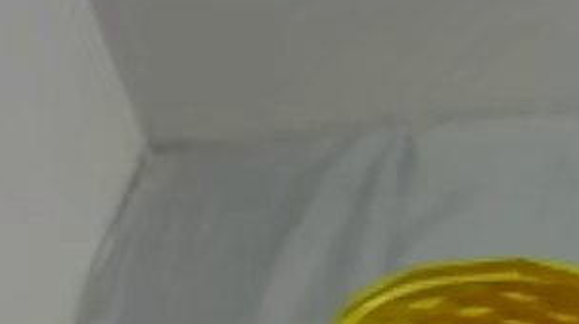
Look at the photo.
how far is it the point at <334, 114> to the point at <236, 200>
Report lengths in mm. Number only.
122
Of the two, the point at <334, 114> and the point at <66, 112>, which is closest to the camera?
point at <66, 112>
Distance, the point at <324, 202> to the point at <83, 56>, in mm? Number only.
242
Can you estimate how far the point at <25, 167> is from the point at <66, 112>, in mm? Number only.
73
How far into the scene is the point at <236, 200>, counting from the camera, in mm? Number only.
640
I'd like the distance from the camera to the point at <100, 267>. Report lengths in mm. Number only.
605
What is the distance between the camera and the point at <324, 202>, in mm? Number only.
614
